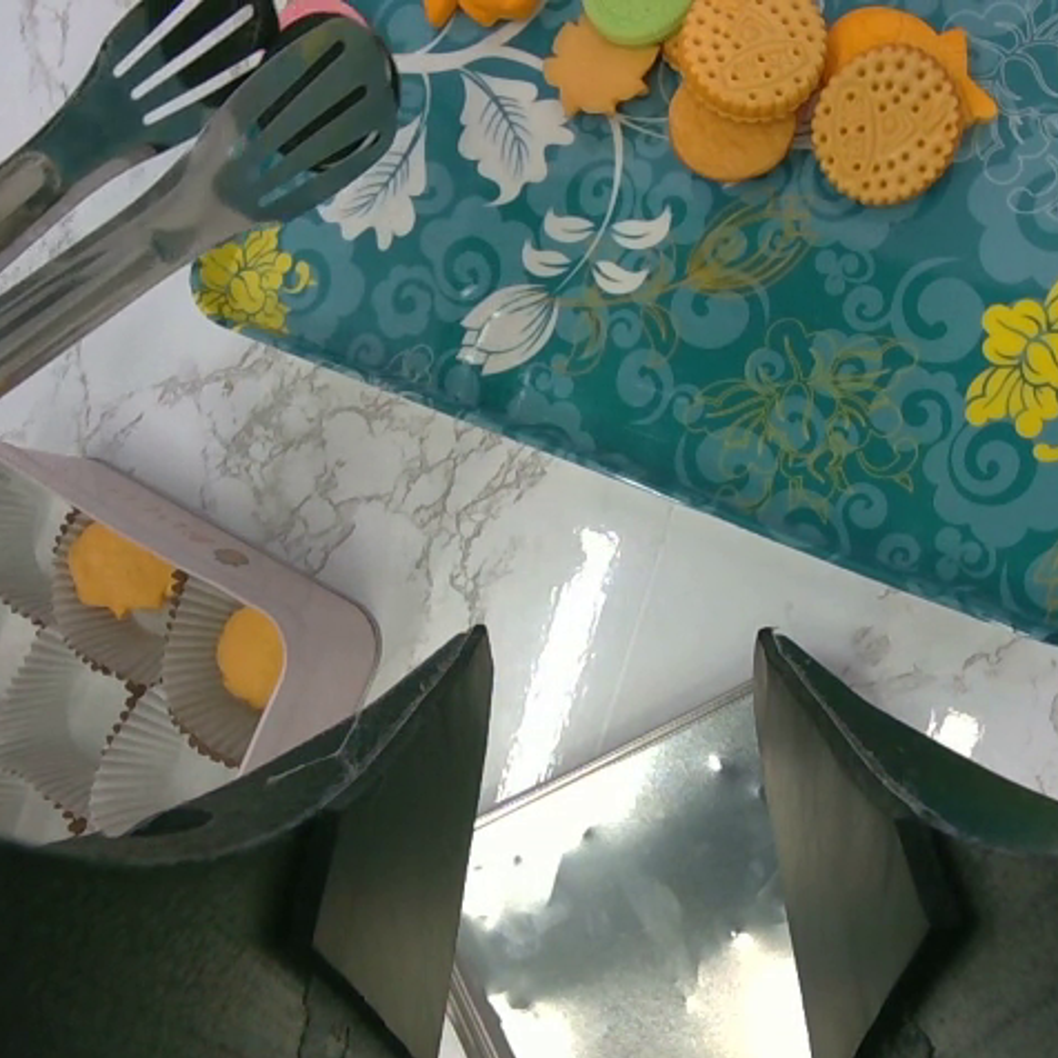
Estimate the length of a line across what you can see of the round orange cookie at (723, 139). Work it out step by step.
Actual size ≈ 4.0 cm
Opposite edges: (669, 125), (783, 156)
Size in pixels = √((783 - 669)² + (156 - 125)²) = 118 px
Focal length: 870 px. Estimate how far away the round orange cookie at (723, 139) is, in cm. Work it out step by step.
Distance from the camera = focal length · actual size / size in pixels = 870 · 4.0 / 118 = 29.5 cm
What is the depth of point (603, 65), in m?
0.312
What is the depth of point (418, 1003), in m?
0.100
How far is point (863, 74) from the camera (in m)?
0.280
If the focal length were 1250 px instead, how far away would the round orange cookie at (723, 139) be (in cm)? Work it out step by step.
Distance from the camera = focal length · actual size / size in pixels = 1250 · 4.0 / 118 = 42.4 cm
